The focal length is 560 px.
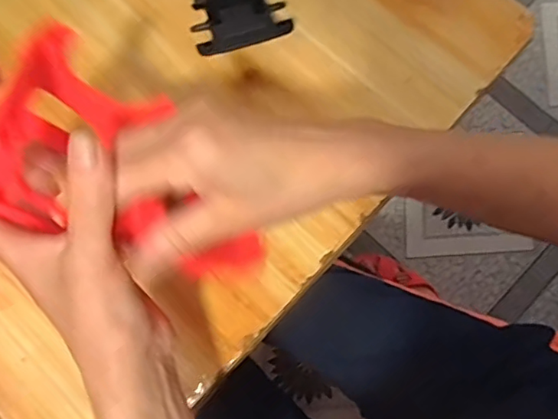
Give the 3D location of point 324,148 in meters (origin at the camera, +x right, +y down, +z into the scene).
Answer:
(0.022, -0.029, 0.268)

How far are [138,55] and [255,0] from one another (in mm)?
111

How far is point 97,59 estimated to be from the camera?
0.481 m

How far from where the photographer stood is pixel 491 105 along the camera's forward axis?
3.364ft

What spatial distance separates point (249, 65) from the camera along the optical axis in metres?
0.469

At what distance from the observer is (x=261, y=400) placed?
1.586 ft

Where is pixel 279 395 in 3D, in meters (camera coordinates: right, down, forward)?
(0.001, 0.170, 0.503)

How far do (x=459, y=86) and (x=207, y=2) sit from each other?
0.214 meters

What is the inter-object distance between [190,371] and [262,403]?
10.8 cm

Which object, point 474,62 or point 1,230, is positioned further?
point 474,62

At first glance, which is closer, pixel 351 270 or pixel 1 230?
pixel 1 230

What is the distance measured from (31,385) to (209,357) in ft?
0.428

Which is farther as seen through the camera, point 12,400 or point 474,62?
point 474,62

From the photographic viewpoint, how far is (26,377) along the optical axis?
0.408 meters

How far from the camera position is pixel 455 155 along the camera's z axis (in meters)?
0.292

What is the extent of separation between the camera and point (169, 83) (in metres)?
0.471

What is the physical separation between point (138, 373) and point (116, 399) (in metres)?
0.015

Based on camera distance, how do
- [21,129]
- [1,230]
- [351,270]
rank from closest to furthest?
[1,230] → [21,129] → [351,270]

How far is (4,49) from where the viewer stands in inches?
19.14

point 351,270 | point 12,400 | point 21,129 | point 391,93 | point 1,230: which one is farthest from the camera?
point 351,270

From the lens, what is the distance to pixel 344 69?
1.525 ft

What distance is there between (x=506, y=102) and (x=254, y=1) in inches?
28.25

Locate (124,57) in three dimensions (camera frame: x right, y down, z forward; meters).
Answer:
(-0.130, -0.128, 0.481)
